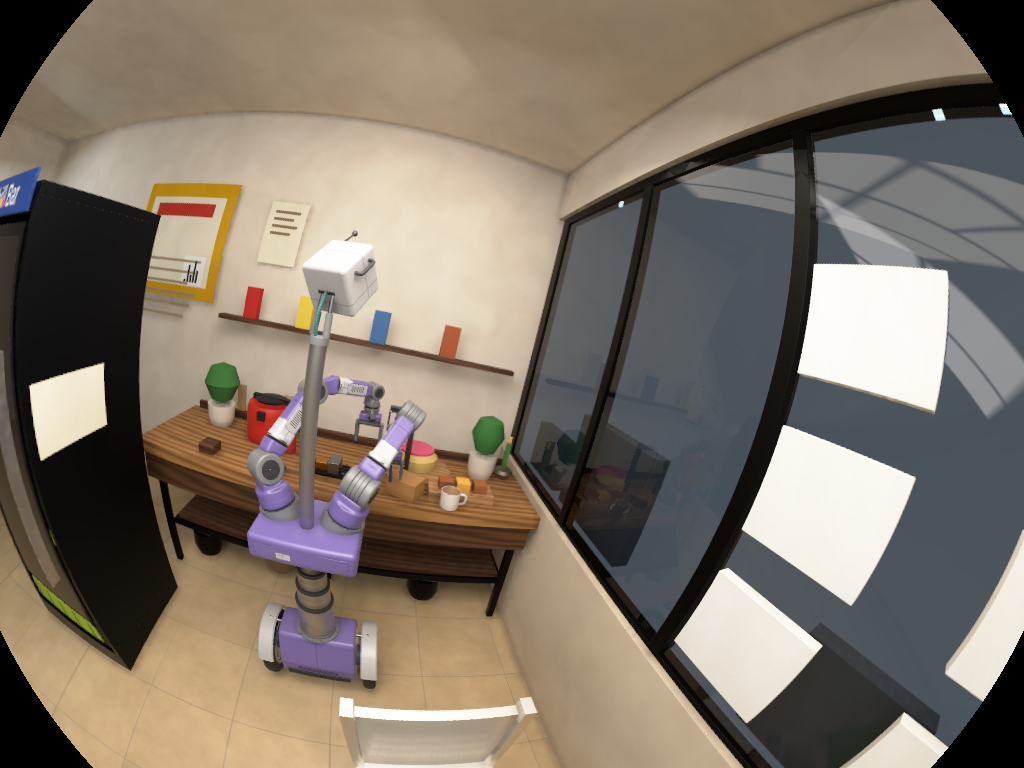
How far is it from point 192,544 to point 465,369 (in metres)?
2.341

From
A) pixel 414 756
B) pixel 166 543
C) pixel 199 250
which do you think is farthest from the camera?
pixel 199 250

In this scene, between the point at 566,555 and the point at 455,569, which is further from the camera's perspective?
the point at 455,569

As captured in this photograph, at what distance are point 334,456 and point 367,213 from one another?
1533 millimetres

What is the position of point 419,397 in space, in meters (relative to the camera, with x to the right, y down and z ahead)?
(-0.632, 0.092, 2.281)

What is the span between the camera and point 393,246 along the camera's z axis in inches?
79.58

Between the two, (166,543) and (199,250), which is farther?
(199,250)

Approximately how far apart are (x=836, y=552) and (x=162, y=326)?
3.561 metres

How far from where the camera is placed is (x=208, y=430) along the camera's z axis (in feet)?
4.618

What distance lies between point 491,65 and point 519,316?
1.615 metres

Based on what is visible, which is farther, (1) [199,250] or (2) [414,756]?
(1) [199,250]

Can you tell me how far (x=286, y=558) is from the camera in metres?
0.817

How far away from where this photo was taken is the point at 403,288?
82.70 inches

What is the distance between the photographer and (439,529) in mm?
1563

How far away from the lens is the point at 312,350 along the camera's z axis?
0.825 meters

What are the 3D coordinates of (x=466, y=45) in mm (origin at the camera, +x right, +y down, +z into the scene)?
(-205, -1527, 996)

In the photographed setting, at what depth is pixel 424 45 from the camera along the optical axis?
1.000 meters

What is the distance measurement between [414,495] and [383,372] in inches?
38.78

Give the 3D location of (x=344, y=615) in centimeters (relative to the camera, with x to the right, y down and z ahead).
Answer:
(-96.5, 133.3, 149.3)

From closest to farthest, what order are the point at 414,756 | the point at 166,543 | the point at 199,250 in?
the point at 414,756, the point at 166,543, the point at 199,250

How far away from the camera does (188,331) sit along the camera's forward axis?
1.686 metres

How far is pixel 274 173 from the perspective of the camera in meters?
1.651

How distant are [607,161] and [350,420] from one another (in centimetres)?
234.4
